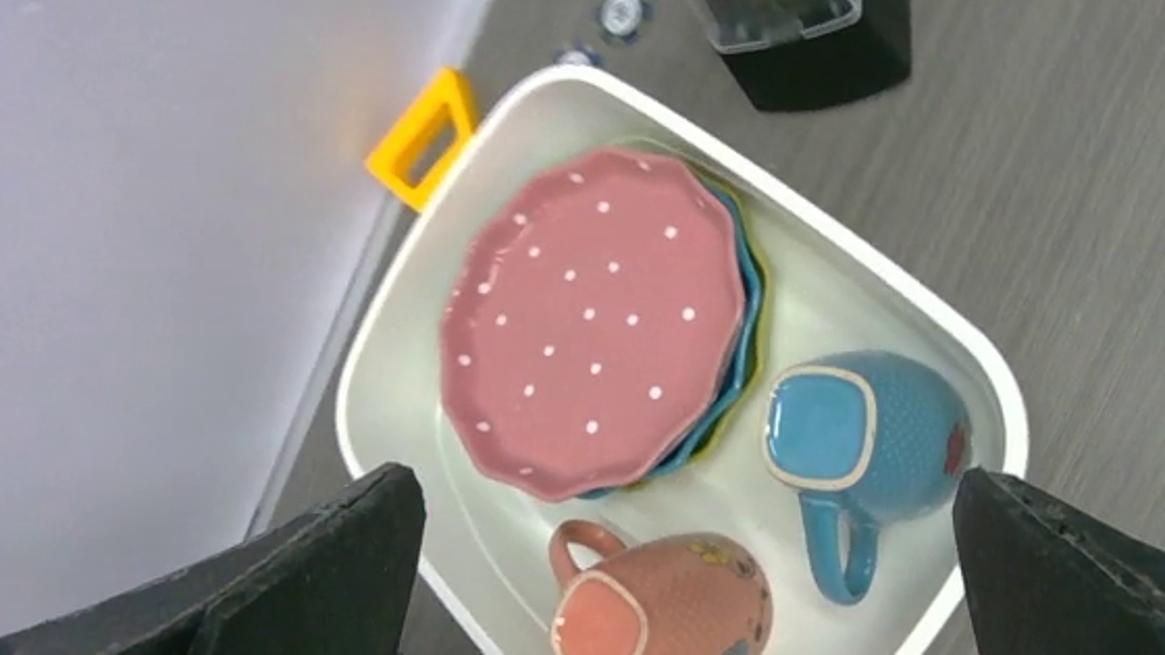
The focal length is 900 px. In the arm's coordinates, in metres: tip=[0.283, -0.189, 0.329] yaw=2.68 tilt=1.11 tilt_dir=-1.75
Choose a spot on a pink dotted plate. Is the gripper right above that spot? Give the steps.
Pink dotted plate: at (593, 315)
Where the gripper would land: (1028, 505)
Gap right in the picture: about -0.216 m
Gap up in the picture: about 0.104 m
Picture right, in the arm's axes = (cos(yaw), sin(yaw)) = (cos(2.68), sin(2.68)) = (-0.895, 0.445)
Picture up, in the arm's axes = (-sin(yaw), cos(yaw)) = (-0.445, -0.895)
Move = gap right * picture right + gap up * picture up = -0.216 * (-0.895, 0.445) + 0.104 * (-0.445, -0.895) = (0.147, -0.189) m
Goal = tip + move = (0.283, -0.189) + (0.147, -0.189) = (0.430, -0.378) m
Distance to move = sqrt(0.147^2 + (-0.189)^2) = 0.239 m
Lined up (within 0.02 m)? 0.239 >= 0.02, so no
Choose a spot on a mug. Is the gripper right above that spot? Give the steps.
Mug: at (870, 425)
Where the gripper would land: (1028, 505)
Gap right in the picture: about -0.042 m
Gap up in the picture: about 0.030 m
Picture right, in the arm's axes = (cos(yaw), sin(yaw)) = (cos(2.68), sin(2.68)) = (-0.895, 0.445)
Picture up, in the arm's axes = (-sin(yaw), cos(yaw)) = (-0.445, -0.895)
Move = gap right * picture right + gap up * picture up = -0.042 * (-0.895, 0.445) + 0.030 * (-0.445, -0.895) = (0.024, -0.046) m
Goal = tip + move = (0.283, -0.189) + (0.024, -0.046) = (0.307, -0.235) m
Distance to move = sqrt(0.024^2 + (-0.046)^2) = 0.052 m
Lined up (within 0.02 m)? 0.052 >= 0.02, so no
